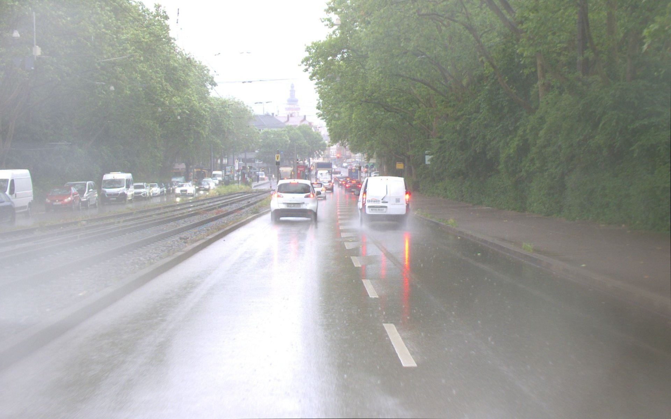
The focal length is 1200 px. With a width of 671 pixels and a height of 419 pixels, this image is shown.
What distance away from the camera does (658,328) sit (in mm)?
12376

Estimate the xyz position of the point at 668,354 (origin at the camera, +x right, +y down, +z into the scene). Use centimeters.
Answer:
(300, 133, 1071)

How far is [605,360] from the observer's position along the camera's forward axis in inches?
410

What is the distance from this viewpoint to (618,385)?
8894mm

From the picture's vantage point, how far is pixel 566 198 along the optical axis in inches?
1732

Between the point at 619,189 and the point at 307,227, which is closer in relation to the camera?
the point at 619,189

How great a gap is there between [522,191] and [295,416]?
46498 mm

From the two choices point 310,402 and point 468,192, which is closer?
point 310,402

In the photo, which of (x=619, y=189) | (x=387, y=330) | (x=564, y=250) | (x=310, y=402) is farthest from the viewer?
(x=619, y=189)

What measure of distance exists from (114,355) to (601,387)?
4.21 m

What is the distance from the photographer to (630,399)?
27.9 feet

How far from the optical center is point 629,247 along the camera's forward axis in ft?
77.0

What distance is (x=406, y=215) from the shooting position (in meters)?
41.3

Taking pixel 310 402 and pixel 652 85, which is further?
pixel 652 85

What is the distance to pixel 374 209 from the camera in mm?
41046

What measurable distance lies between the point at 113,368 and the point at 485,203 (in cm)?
5273

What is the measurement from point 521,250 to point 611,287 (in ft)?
27.9

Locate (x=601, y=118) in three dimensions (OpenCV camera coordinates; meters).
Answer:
(7.74, -2.50, 34.54)

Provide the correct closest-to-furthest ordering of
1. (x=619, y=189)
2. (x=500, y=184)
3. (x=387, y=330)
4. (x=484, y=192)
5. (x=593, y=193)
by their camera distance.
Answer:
(x=387, y=330)
(x=619, y=189)
(x=593, y=193)
(x=500, y=184)
(x=484, y=192)

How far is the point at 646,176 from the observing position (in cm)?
3149

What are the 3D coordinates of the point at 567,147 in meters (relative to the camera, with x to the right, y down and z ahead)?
(8.64, -2.11, 44.16)

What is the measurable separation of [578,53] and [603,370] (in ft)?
117

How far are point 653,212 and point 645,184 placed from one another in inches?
30.7
